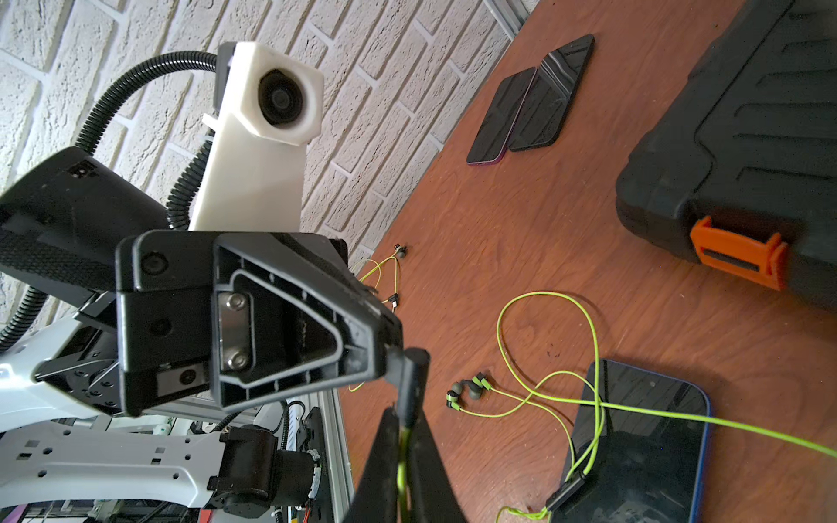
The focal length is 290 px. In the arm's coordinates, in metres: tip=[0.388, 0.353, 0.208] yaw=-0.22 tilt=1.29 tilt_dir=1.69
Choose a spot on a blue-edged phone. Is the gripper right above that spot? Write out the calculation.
Blue-edged phone: pixel (643, 485)
Spot straight below the gripper: (617, 468)
Offset right in the image ≈ 0.011 m
Offset up in the image ≈ -0.009 m
Image right, in the arm's axes = (cos(yaw), sin(yaw)) = (cos(-0.22), sin(-0.22)) = (0.976, -0.218)
Image up, in the arm's axes = (-sin(yaw), cos(yaw)) = (0.218, 0.976)
Move = offset right * image right + offset up * image up = 0.011 * (0.976, -0.218) + (-0.009) * (0.218, 0.976) = (0.009, -0.011) m
Target = tip + move = (0.388, 0.353) + (0.009, -0.011) = (0.397, 0.342) m
Length of the move = sqrt(0.009^2 + (-0.011)^2) = 0.014 m
Lined up (within 0.02 m)? 0.014 < 0.02, so yes
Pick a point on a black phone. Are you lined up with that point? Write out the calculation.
Black phone: pixel (498, 122)
Spot straight below the gripper: (617, 468)
Offset right in the image ≈ 0.001 m
Offset up in the image ≈ 0.397 m
Image right, in the arm's axes = (cos(yaw), sin(yaw)) = (cos(-0.22), sin(-0.22)) = (0.976, -0.218)
Image up, in the arm's axes = (-sin(yaw), cos(yaw)) = (0.218, 0.976)
Move = offset right * image right + offset up * image up = 0.001 * (0.976, -0.218) + 0.397 * (0.218, 0.976) = (0.088, 0.387) m
Target = tip + move = (0.388, 0.353) + (0.088, 0.387) = (0.476, 0.740) m
Length of the move = sqrt(0.088^2 + 0.387^2) = 0.397 m
Lined up (within 0.02 m)? 0.397 >= 0.02, so no
